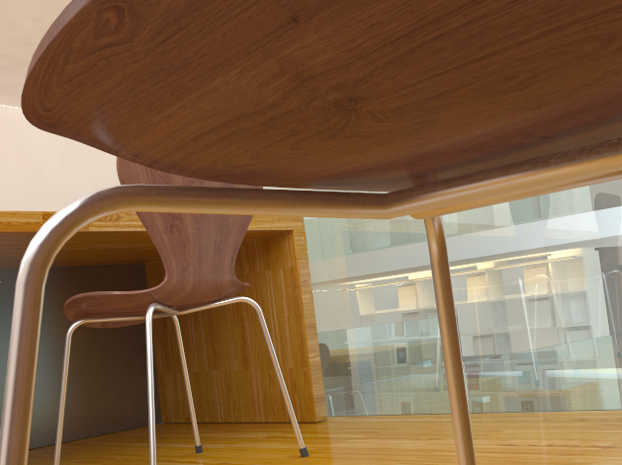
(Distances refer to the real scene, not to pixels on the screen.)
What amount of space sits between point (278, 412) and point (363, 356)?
31 centimetres

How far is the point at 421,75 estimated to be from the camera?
0.86 feet

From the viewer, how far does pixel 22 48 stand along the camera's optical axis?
757 centimetres

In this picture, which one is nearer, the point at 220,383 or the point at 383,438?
the point at 383,438

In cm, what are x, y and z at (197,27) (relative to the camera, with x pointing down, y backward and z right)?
(-6, -25, -3)

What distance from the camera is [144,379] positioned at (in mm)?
2943

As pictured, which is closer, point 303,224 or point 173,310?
point 173,310

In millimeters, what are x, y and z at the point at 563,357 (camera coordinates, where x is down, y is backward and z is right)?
(308, -2164, 615)

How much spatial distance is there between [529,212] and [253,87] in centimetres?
204

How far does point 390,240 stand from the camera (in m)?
2.48

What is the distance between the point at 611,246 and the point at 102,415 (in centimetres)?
165

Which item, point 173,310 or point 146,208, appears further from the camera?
point 173,310

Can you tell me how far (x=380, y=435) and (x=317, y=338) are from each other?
51cm

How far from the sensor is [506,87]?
0.28 meters

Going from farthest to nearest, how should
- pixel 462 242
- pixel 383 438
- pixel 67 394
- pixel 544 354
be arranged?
pixel 67 394, pixel 462 242, pixel 544 354, pixel 383 438

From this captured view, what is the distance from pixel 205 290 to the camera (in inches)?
71.5

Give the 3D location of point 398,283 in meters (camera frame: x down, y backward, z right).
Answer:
(0.14, -2.46, 0.24)

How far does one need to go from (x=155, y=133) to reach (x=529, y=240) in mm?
2009

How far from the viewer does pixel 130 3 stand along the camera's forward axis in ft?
0.82

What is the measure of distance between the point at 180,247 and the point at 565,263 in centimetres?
97

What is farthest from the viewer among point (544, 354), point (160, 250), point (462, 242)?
point (462, 242)

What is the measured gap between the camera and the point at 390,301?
2474 mm

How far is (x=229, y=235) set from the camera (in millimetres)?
1859
